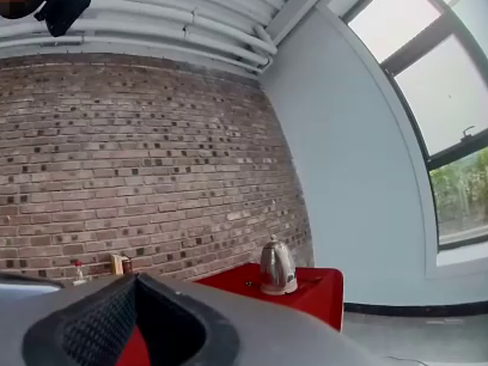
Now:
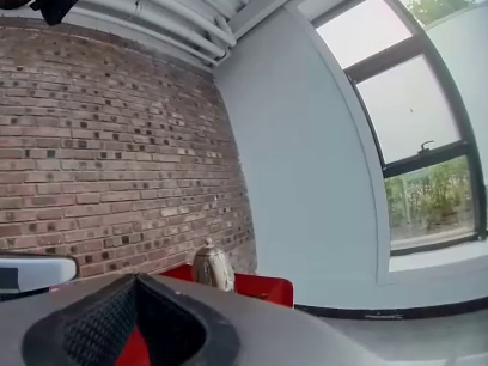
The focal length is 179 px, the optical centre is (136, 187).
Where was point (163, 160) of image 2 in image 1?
[225, 170]
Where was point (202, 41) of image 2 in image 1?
[245, 53]
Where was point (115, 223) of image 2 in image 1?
[190, 226]
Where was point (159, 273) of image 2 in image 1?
[226, 270]
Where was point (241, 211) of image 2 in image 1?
[297, 212]
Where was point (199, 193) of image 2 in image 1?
[258, 197]
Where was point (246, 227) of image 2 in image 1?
[303, 228]
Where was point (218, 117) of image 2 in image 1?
[269, 123]
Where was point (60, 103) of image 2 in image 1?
[136, 128]
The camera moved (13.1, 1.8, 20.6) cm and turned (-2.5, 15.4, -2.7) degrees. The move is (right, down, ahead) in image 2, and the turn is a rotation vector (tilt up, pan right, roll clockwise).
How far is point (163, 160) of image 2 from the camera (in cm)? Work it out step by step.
Match in image 1: (225, 170)
Lens distortion: too large to triangulate
Estimated depth ≈ 114.9 cm
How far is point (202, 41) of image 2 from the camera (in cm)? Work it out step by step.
Match in image 1: (245, 53)
Lens distortion: too large to triangulate
Estimated depth ≈ 129.1 cm
